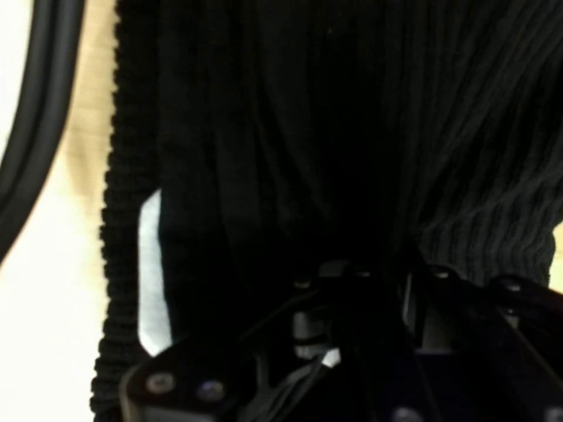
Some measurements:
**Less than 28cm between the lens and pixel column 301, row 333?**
yes

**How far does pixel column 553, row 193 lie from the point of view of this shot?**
I'd say 16.9cm.

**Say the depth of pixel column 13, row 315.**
Around 16.4cm.

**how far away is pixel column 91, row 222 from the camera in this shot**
15.9cm.

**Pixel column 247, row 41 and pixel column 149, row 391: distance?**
It comes to 10.7cm.

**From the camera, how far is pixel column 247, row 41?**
The depth is 14.0cm.

